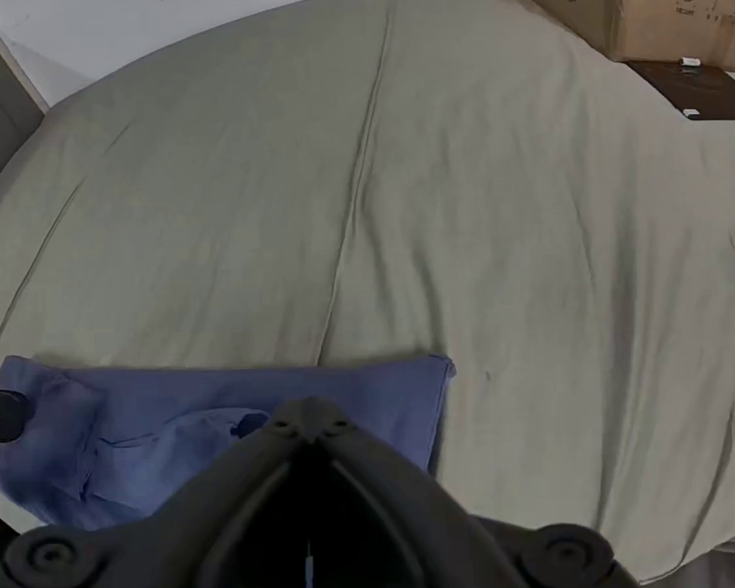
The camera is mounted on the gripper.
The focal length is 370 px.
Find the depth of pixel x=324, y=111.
44.6 centimetres.
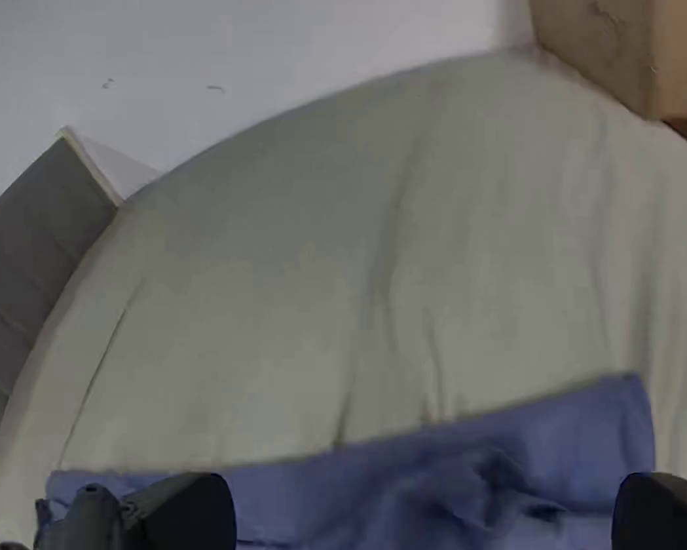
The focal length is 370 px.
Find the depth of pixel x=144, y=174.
123.9 centimetres.
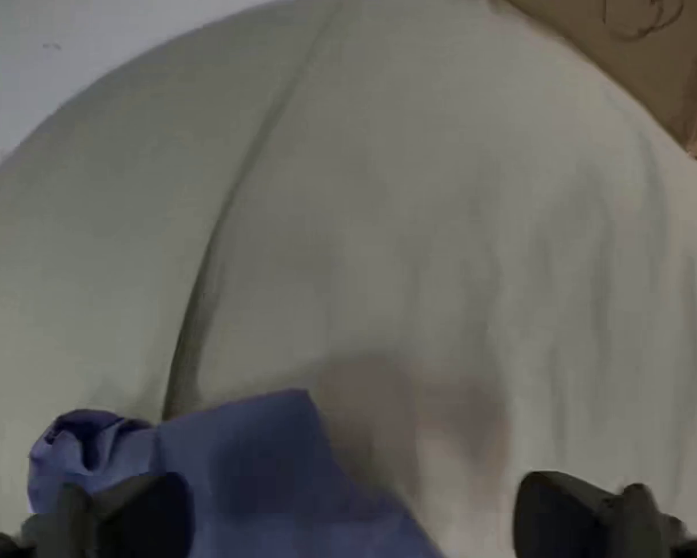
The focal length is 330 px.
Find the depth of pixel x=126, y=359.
14.1 centimetres.
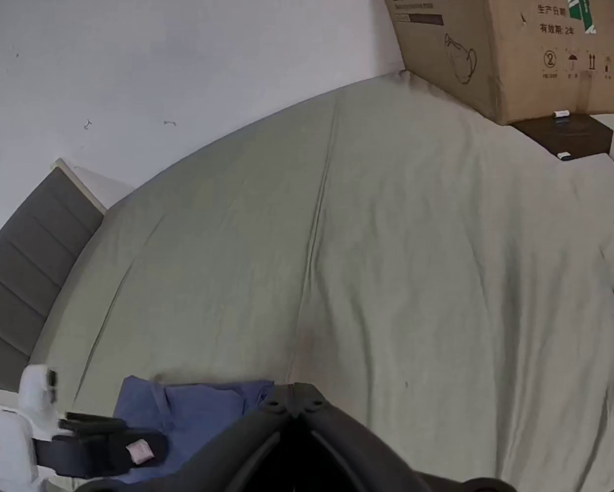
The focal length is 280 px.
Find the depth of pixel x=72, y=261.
89.8 centimetres.
